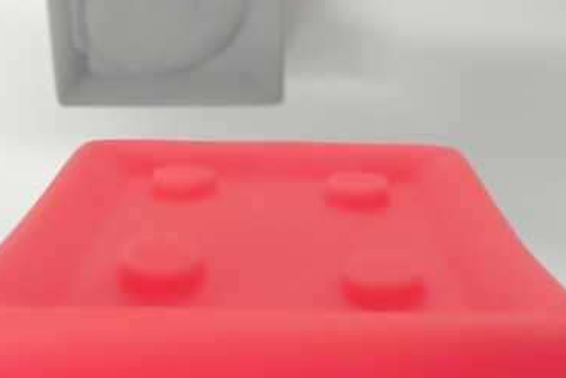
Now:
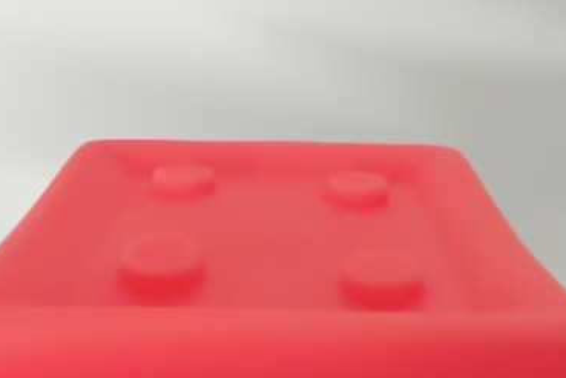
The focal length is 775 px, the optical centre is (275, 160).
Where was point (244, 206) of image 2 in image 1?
moved
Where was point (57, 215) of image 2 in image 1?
on the gripper
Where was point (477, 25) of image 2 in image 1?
[546, 180]
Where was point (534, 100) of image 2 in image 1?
out of view
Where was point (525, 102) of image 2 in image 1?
out of view
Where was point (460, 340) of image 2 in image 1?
on the gripper
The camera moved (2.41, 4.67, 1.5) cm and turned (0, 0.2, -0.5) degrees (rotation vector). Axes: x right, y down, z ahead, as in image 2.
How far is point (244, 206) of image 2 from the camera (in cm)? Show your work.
In image 1: it moved, so can't triangulate
Estimated depth ≈ 8.9 cm
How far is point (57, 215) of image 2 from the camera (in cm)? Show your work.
In image 1: it moves with the camera, so can't triangulate
Estimated depth ≈ 8.3 cm
